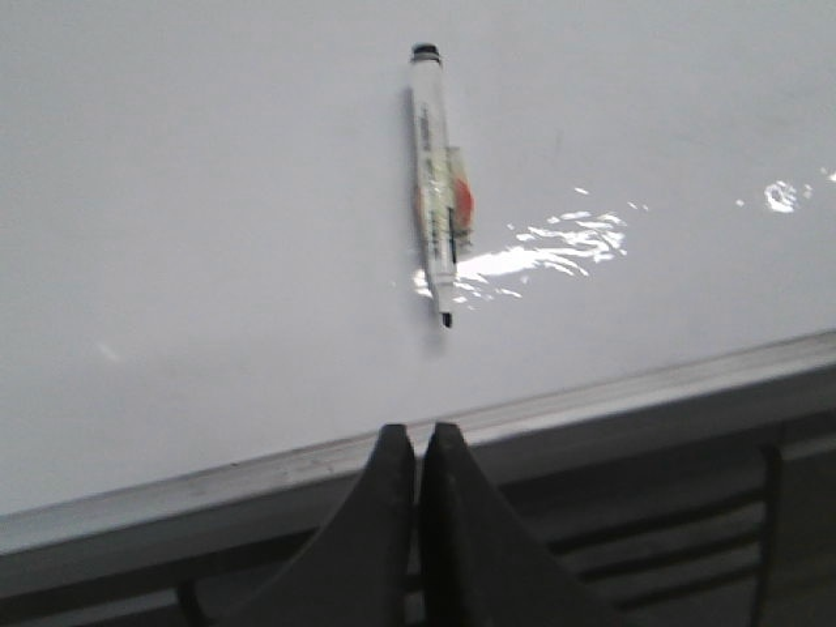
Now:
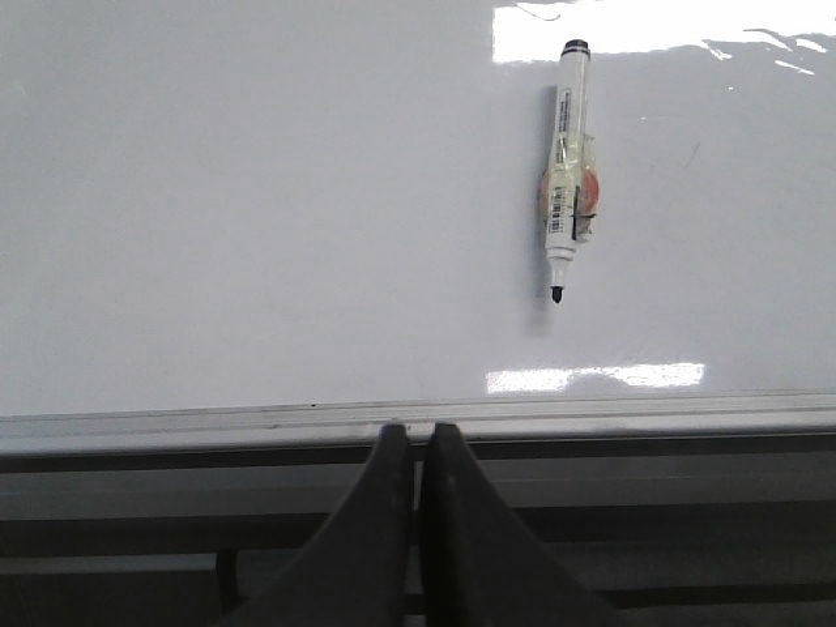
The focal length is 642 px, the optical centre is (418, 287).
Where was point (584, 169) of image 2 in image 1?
[454, 185]
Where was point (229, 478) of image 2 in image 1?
[167, 541]
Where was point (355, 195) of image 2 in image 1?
[230, 245]
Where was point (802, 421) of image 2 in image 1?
[684, 390]
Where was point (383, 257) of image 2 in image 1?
[271, 305]
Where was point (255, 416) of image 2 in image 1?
[176, 485]
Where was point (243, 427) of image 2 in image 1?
[167, 499]
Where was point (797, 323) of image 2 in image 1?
[672, 299]
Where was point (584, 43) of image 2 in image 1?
[432, 48]
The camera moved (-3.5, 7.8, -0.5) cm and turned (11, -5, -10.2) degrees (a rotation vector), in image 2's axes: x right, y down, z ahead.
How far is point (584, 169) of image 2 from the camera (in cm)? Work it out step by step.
Same point in image 1: (454, 185)
Lens distortion: small
With the camera's turn undone = (454, 185) rotated by (-11, 5, 10.2) degrees = (516, 321)
Disparity in y = 321 - 169 = 152 px
Pixels from centre = 321 - 287 = 34 px
Depth = (focal length * move down - pixels from centre * move ahead) / disparity = (642 * 7.8 - 34 * (-0.5)) / 152 = (5007.6 - (-17)) / 152 = 5024.6 / 152 = 33.1 cm
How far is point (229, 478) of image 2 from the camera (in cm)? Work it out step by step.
Same point in image 1: (167, 541)
Lens distortion: small
With the camera's turn undone = (167, 541) rotated by (-11, 5, 10.2) degrees = (155, 636)
Disparity in y = 636 - 478 = 158 px
Pixels from centre = 636 - 287 = 349 px
Depth = (focal length * move down - pixels from centre * move ahead) / disparity = (642 * 7.8 - 349 * (-0.5)) / 158 = (5007.6 - (-174.5)) / 158 = 5182.1 / 158 = 32.8 cm
